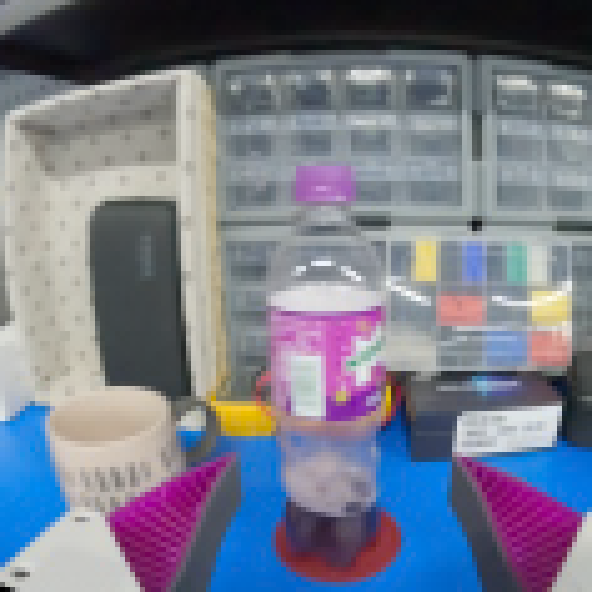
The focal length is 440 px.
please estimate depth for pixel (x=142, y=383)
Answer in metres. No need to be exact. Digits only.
0.43
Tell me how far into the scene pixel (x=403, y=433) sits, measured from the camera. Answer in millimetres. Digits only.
403
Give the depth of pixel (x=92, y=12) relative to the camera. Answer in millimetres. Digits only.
349
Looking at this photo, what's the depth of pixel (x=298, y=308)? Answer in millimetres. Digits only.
199
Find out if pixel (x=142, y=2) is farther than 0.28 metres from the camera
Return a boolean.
True
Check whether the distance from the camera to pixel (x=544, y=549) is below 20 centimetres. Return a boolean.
True
